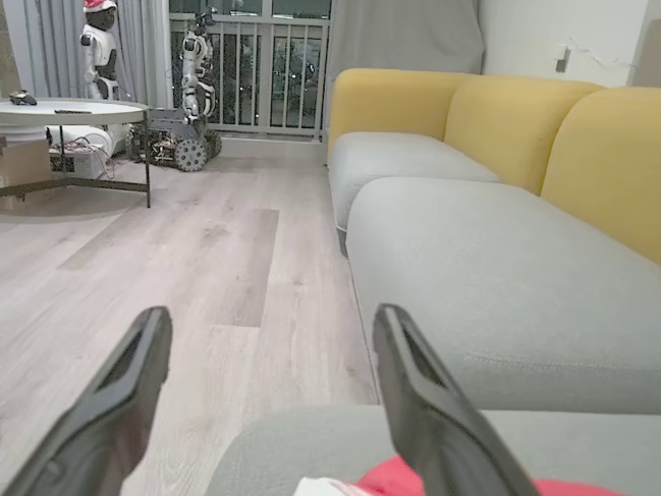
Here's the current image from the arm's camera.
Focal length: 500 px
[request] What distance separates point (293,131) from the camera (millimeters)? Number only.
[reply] 3995
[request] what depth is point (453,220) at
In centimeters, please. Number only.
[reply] 122.9
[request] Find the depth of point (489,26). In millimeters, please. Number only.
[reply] 3250
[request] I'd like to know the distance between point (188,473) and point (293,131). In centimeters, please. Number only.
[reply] 337.2
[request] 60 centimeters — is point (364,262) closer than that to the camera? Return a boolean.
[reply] false
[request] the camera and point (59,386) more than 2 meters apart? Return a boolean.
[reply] false
